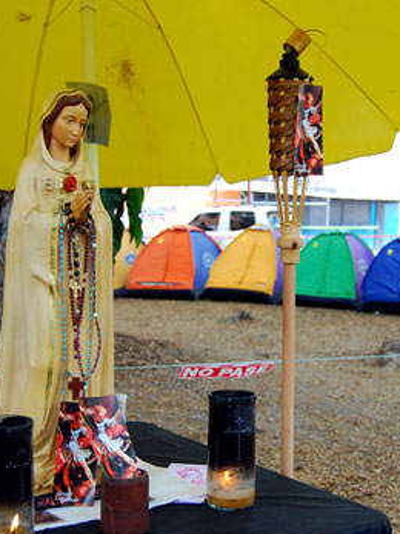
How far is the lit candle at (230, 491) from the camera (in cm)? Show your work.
Edges: (206, 489), (255, 489)
Actual size ≈ 15.2 cm
Size in the image = 255 - 206 = 49 px
Focal length ≈ 790 px
Distance = focal length × actual size / size in the image = 790 × 15.2 / 49 = 245.1 cm
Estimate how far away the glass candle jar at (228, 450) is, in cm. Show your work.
Edges: (233, 389), (230, 510)
Actual size ≈ 37.2 cm
Size in the image = √((233 - 230)² + (510 - 389)²) = 121 px
Distance = focal length × actual size / size in the image = 790 × 37.2 / 121 = 242.9 cm
